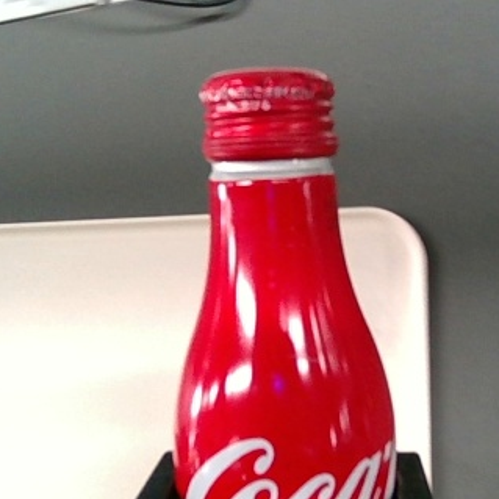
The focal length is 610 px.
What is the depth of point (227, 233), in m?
0.12
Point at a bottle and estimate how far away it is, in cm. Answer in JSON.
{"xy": [285, 423], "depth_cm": 11.7}
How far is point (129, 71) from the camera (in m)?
0.41
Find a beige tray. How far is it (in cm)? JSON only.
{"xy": [41, 335], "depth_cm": 41.2}
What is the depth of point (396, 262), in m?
0.37
